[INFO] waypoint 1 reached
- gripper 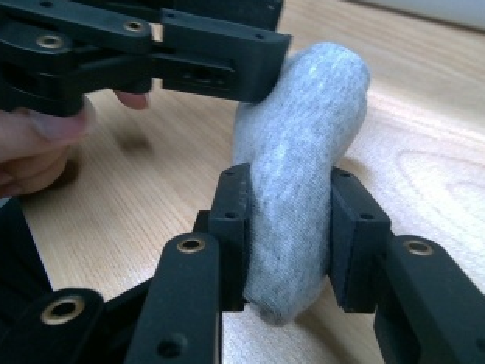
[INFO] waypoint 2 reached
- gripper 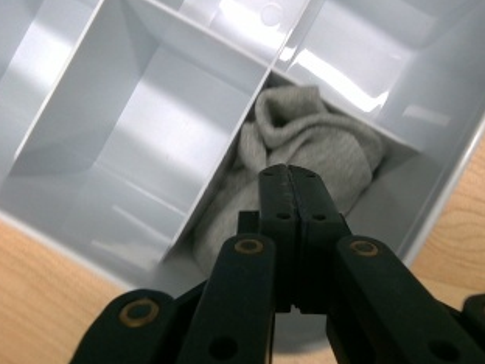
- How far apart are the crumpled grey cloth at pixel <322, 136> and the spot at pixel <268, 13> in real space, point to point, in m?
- Around 0.091 m
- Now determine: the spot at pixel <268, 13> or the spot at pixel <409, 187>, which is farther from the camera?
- The spot at pixel <268, 13>
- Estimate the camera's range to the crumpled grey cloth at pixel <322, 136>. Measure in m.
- Around 0.110 m
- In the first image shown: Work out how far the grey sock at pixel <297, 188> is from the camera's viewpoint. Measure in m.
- Around 0.080 m
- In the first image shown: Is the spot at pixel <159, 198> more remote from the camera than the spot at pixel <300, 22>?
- Nope
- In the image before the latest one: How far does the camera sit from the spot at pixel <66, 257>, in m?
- Around 0.157 m
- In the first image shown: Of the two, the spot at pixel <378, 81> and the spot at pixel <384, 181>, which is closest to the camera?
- The spot at pixel <384, 181>
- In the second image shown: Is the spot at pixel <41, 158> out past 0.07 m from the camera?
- Yep
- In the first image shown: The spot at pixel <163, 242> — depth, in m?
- Around 0.143 m
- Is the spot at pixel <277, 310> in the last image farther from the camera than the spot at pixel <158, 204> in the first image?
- Nope
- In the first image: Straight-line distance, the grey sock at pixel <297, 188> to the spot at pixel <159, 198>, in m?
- Around 0.092 m
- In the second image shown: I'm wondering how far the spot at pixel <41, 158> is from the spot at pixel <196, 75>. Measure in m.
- Around 0.079 m
